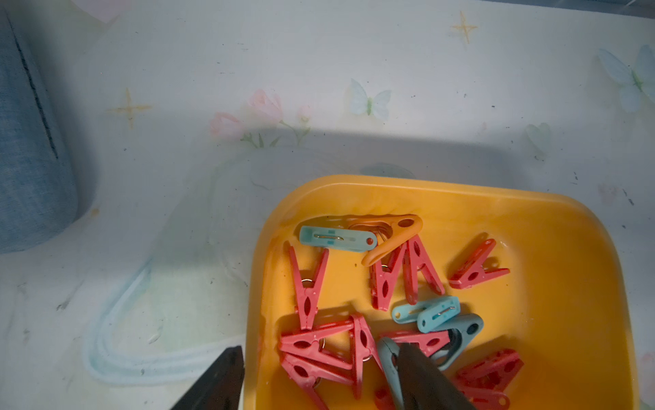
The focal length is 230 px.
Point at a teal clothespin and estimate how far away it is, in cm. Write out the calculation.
Location: (344, 240)
Endpoints: (298, 235), (377, 243)
Size in the image = √((377 - 298)² + (243 - 235)²) = 79 px
True size ≈ 5.7 cm
Distance from the camera = focal length · true size / size in the image = 230 · 5.7 / 79 = 16.6 cm
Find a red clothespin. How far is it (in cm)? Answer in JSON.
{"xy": [471, 274], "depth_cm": 19.9}
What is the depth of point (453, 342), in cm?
18.7
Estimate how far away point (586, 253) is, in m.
0.165
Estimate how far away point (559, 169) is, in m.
0.247
